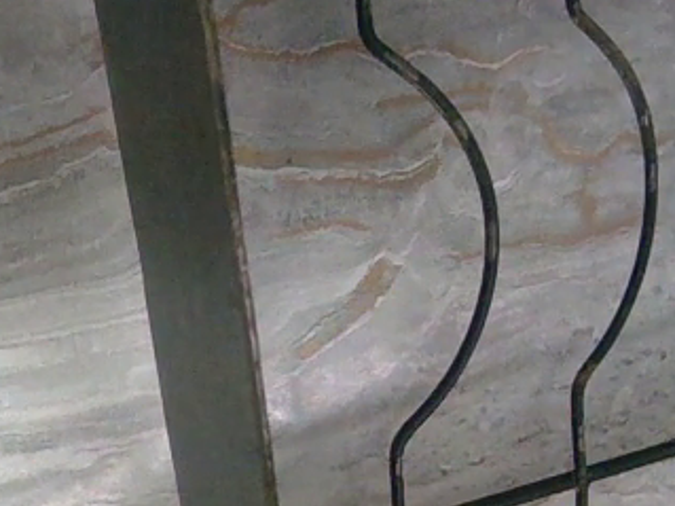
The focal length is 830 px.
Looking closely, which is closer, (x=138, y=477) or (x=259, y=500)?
(x=259, y=500)

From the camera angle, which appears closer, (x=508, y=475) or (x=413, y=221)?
(x=413, y=221)

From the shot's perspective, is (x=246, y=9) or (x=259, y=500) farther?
(x=246, y=9)

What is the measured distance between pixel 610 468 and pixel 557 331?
0.04m

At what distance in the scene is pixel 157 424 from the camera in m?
0.14

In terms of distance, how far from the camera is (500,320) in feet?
0.54

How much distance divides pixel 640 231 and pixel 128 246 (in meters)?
0.10

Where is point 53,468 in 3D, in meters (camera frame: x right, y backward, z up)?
(-0.048, -0.135, -0.037)

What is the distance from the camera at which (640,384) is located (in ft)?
0.60

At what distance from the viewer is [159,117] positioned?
0.10 meters

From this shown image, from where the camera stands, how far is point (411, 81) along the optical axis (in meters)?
0.15

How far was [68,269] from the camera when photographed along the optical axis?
131mm

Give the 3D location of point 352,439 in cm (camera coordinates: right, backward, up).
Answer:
(0.3, -15.7, -3.6)

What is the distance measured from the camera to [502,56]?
15.4cm

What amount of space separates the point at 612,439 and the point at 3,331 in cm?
12.9

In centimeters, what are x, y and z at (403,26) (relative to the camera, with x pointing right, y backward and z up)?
(1.1, -14.5, 3.8)

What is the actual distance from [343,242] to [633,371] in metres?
0.08

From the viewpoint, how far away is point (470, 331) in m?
0.16

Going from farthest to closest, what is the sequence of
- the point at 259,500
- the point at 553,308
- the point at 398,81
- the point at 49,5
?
the point at 553,308, the point at 398,81, the point at 49,5, the point at 259,500

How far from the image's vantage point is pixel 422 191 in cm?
15.3

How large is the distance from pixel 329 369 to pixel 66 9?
0.07m

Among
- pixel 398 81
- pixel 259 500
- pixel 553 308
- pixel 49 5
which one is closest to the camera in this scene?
pixel 259 500
